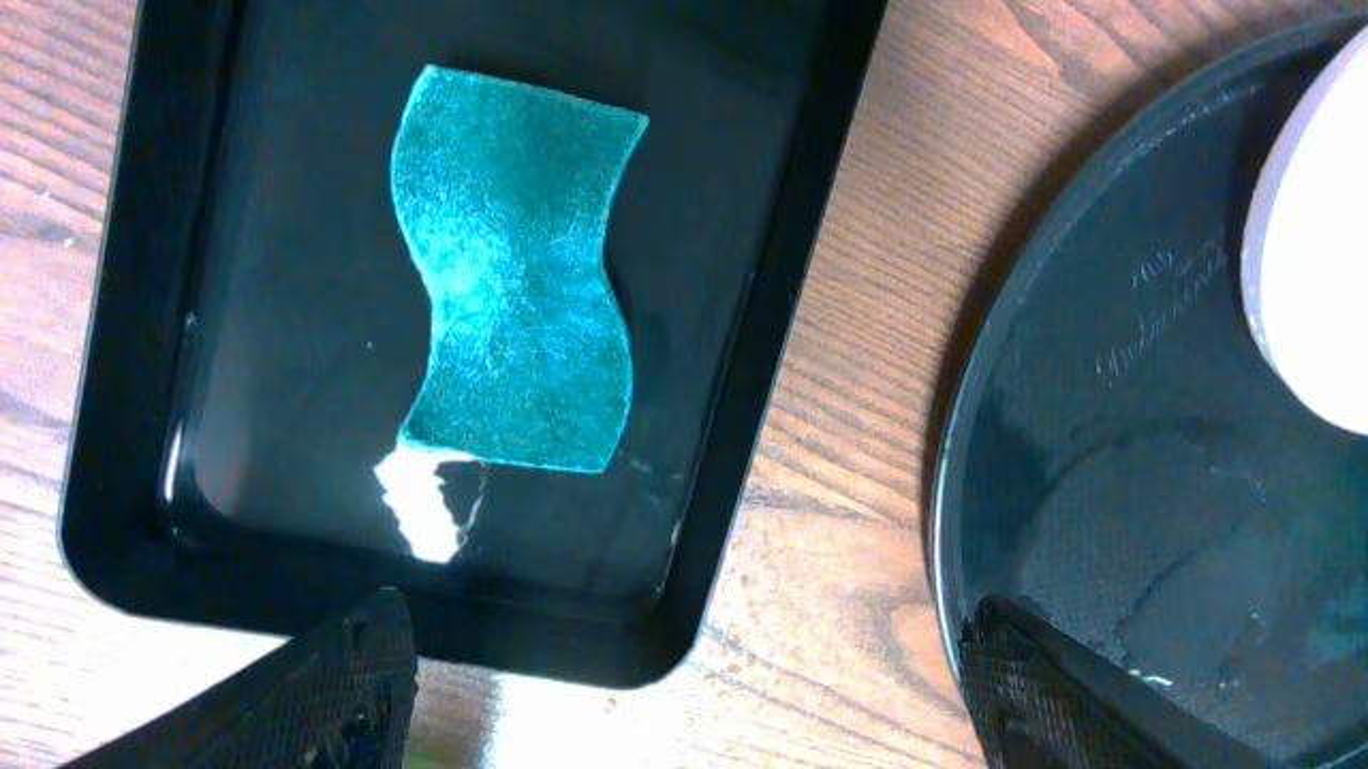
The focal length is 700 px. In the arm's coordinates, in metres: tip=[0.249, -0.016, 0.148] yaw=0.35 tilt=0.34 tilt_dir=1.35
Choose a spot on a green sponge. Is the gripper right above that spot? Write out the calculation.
Green sponge: pixel (509, 150)
Going straight down, the gripper lands at: (607, 423)
Gap right in the picture ≈ -0.028 m
Gap up in the picture ≈ 0.083 m
Picture right, in the arm's axes = (cos(yaw), sin(yaw)) = (cos(0.35), sin(0.35)) = (0.939, 0.343)
Picture up, in the arm's axes = (-sin(yaw), cos(yaw)) = (-0.343, 0.939)
Move = gap right × picture right + gap up × picture up = -0.028 × (0.939, 0.343) + 0.083 × (-0.343, 0.939) = (-0.055, 0.068) m
Goal = tip + move = (0.249, -0.016) + (-0.055, 0.068) = (0.194, 0.052) m
Length of the move = √((-0.055)² + 0.068²) = 0.087 m
Lined up (within 0.02 m)? 0.087 ≥ 0.02, so no
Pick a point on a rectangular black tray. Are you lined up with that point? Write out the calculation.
Rectangular black tray: pixel (253, 355)
Going straight down, the gripper lands at: (607, 423)
Gap right in the picture ≈ -0.113 m
Gap up in the picture ≈ 0.020 m
Picture right, in the arm's axes = (cos(yaw), sin(yaw)) = (cos(0.35), sin(0.35)) = (0.939, 0.343)
Picture up, in the arm's axes = (-sin(yaw), cos(yaw)) = (-0.343, 0.939)
Move = gap right × picture right + gap up × picture up = -0.113 × (0.939, 0.343) + 0.020 × (-0.343, 0.939) = (-0.113, -0.020) m
Goal = tip + move = (0.249, -0.016) + (-0.113, -0.020) = (0.136, -0.036) m
Length of the move = √((-0.113)² + (-0.020)²) = 0.115 m
Lined up (within 0.02 m)? 0.115 ≥ 0.02, so no
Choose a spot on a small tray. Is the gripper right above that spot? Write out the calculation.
Small tray: pixel (1151, 500)
Going straight down, the gripper lands at: (607, 423)
Gap right in the picture ≈ 0.231 m
Gap up in the picture ≈ -0.046 m
Picture right, in the arm's axes = (cos(yaw), sin(yaw)) = (cos(0.35), sin(0.35)) = (0.939, 0.343)
Picture up, in the arm's axes = (-sin(yaw), cos(yaw)) = (-0.343, 0.939)
Move = gap right × picture right + gap up × picture up = 0.231 × (0.939, 0.343) + (-0.046) × (-0.343, 0.939) = (0.233, 0.036) m
Goal = tip + move = (0.249, -0.016) + (0.233, 0.036) = (0.482, 0.020) m
Length of the move = √(0.233² + 0.036²) = 0.236 m
Lined up (within 0.02 m)? 0.236 ≥ 0.02, so no
